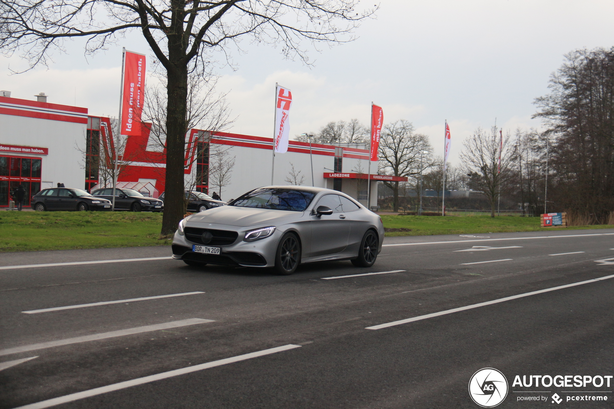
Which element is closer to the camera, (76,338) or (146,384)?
(146,384)

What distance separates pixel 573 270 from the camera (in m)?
12.5

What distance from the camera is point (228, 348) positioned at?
4895 millimetres

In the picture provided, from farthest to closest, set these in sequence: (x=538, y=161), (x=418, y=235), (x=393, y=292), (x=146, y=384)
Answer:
(x=538, y=161)
(x=418, y=235)
(x=393, y=292)
(x=146, y=384)

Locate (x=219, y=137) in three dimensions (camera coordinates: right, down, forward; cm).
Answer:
(-683, -526, 4400)

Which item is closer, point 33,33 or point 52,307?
point 52,307

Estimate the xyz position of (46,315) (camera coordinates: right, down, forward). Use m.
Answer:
(-2.70, 1.15, 5.83)

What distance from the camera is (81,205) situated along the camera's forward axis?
3175 cm

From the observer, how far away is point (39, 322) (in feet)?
18.0

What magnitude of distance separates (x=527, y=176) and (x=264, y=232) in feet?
205

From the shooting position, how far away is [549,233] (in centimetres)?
2845

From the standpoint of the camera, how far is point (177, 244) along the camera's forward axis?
30.9ft

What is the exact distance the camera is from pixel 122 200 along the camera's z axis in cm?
3425

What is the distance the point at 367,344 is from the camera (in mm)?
5297

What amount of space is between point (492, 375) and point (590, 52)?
54798 millimetres

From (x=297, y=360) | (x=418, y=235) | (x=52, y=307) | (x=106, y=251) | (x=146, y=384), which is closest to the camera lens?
(x=146, y=384)

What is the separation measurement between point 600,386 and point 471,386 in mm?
1060

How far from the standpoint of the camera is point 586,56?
169 ft

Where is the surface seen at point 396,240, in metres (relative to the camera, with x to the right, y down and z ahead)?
(3.19, 1.27, 20.06)

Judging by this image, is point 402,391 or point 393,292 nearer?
point 402,391

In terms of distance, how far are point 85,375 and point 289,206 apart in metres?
6.40

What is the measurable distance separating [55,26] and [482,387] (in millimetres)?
14160

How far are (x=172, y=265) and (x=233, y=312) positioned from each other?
418 centimetres
